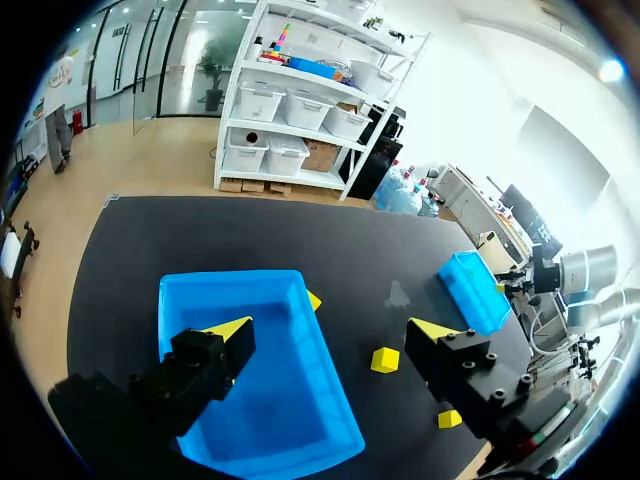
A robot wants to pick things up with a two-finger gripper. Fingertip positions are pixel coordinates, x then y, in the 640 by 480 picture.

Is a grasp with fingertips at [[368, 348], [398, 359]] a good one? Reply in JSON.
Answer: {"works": true}

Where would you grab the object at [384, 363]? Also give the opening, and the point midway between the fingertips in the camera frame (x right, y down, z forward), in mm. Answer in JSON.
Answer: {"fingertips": [[371, 338], [392, 384]], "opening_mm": 83, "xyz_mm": [80, 178, 276]}

